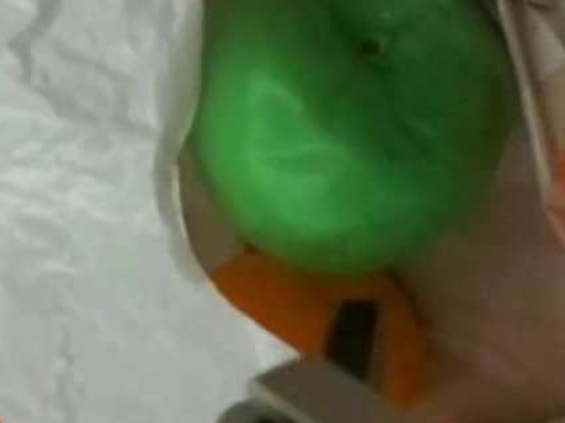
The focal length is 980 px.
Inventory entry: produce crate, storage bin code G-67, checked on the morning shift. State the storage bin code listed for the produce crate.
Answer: The storage bin code for the produce crate is G-67.
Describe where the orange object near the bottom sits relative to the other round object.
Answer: The orange object is next to the green round object, partly tucked beneath it.
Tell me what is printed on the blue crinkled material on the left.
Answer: The crinkled material on the left is white, not blue, and no print is visible on it.
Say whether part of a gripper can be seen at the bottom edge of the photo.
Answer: Yes, part of a gripper is visible at the bottom edge.
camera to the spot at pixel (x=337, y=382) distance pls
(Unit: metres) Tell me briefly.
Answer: It's roughly 0.120 metres from the lens.
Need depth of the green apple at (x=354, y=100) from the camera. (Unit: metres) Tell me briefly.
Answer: The green apple at (x=354, y=100) sits about 0.195 metres away.
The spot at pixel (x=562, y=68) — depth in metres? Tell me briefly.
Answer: Around 0.217 metres.
